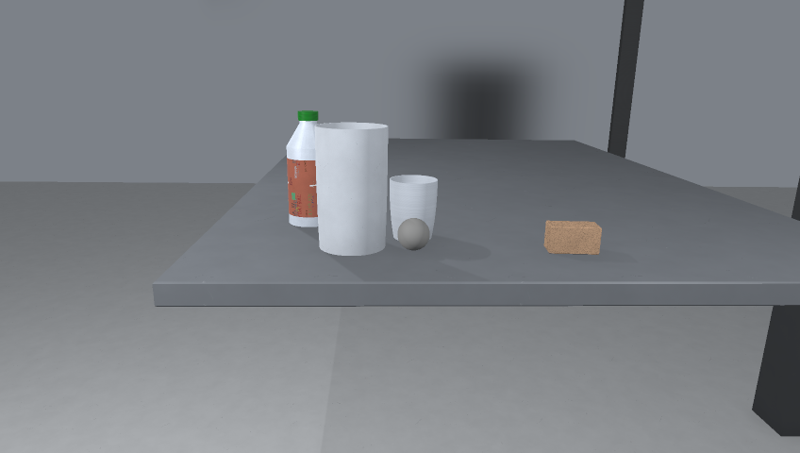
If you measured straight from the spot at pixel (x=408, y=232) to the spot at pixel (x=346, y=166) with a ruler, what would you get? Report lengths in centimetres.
12

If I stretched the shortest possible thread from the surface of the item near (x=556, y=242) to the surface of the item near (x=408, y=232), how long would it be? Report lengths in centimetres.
16

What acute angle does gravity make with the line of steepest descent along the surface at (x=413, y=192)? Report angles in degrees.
1

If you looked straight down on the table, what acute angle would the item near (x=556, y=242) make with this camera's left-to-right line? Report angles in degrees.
2

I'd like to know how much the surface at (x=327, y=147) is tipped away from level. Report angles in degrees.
90

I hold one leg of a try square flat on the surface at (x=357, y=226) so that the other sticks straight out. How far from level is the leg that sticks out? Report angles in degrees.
2

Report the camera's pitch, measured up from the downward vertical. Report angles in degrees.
75

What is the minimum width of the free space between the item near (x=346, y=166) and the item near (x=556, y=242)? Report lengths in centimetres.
22

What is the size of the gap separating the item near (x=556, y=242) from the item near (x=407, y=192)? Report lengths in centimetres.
15

